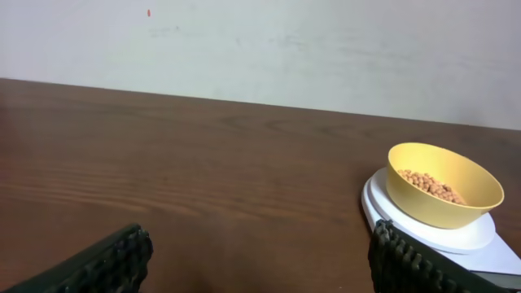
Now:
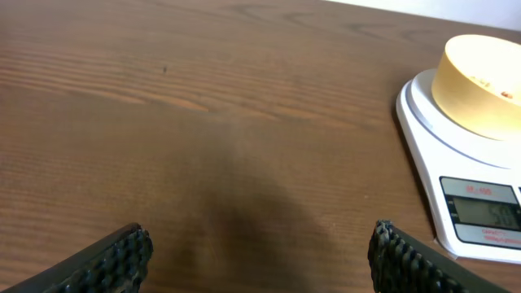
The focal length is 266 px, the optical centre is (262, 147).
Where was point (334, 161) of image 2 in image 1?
[311, 255]
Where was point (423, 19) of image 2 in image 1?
[380, 119]
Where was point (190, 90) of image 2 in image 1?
[186, 197]
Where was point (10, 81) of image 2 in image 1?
[34, 197]
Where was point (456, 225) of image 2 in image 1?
out of view
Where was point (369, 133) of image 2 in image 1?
[341, 226]
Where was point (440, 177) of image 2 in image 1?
hidden
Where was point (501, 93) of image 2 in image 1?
[443, 185]
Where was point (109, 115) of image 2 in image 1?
[117, 223]
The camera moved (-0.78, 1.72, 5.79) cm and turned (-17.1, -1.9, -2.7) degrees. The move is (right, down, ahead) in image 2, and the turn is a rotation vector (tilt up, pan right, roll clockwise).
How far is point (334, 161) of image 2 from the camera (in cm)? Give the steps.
In image 1: (311, 255)
Lens distortion: small
Corrected for the turn = (311, 255) rotated by (17.1, 1.9, 2.7) degrees = (313, 173)
Shift in x = 313 - 334 = -21 px
Pixels from centre = 313 - 262 = 51 px
Depth = (focal length × move right - pixels from centre × move ahead) / shift = (266 × (-0.78) - 51 × 5.79) / (-21) = (-207.48 - 295.29) / (-21) = -502.77 / (-21) = 23.9 cm
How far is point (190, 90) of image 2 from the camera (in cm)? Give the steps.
In image 1: (186, 197)
Lens distortion: small
Corrected for the turn = (186, 197) rotated by (17.1, 1.9, 2.7) degrees = (196, 113)
Shift in y = 113 - 90 = 23 px
Pixels from centre = 113 - 147 = -34 px
Depth = (focal length × move down - pixels from centre × move ahead) / shift = (266 × 1.72 - (-34) × 5.79) / 23 = (457.52 - (-196.86)) / 23 = 654.38 / 23 = 28.5 cm
